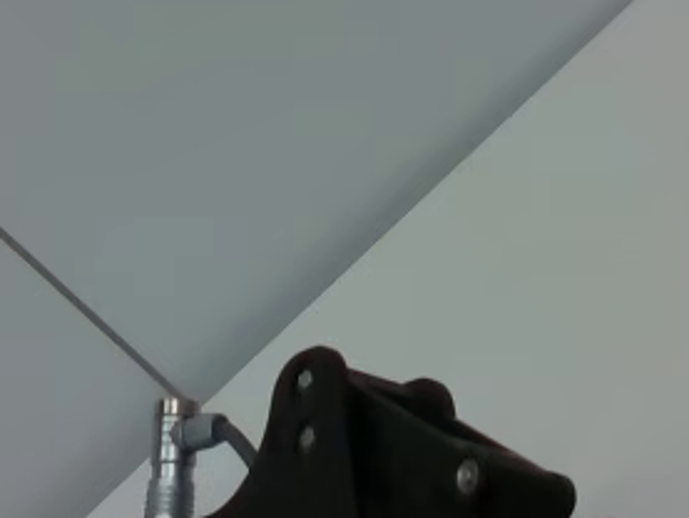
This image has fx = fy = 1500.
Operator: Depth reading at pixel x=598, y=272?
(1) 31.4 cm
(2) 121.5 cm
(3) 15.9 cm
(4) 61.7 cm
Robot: 4
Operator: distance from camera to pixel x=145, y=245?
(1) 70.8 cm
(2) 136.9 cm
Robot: 1
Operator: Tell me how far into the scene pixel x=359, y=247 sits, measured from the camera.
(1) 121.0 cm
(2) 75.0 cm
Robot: 2
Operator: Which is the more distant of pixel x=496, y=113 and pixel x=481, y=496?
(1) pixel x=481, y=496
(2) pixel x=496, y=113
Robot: 2
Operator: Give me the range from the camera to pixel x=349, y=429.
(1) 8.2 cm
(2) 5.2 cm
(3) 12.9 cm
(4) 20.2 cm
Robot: 4
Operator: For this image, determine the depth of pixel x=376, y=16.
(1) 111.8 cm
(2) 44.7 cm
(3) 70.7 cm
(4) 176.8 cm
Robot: 3
